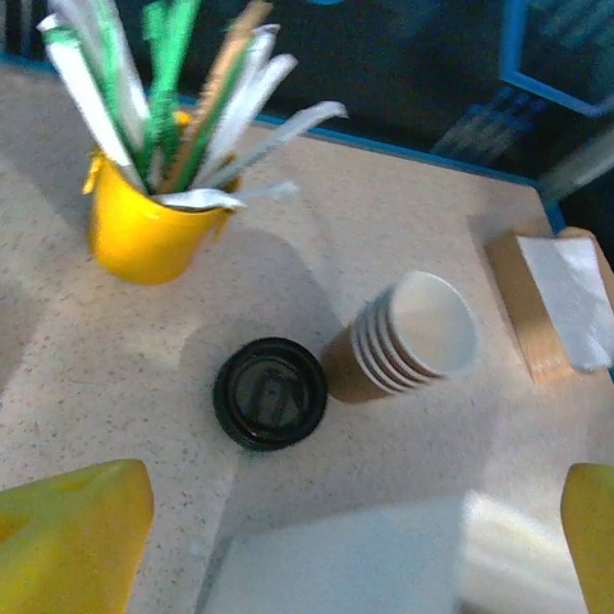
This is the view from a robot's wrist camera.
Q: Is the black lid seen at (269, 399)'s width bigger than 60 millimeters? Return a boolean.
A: true
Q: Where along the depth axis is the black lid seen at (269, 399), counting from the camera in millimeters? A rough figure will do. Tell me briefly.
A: 414 millimeters or so.
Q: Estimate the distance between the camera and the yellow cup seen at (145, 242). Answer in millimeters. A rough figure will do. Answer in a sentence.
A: The camera is 370 millimeters from the yellow cup seen at (145, 242).
